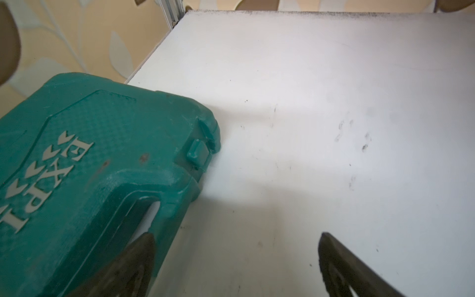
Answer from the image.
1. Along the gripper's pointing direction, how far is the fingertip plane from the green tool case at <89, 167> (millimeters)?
Approximately 37mm.
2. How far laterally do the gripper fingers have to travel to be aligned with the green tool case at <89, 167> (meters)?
Probably 0.105m to the left.
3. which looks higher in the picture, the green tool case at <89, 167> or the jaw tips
The green tool case at <89, 167> is higher in the picture.
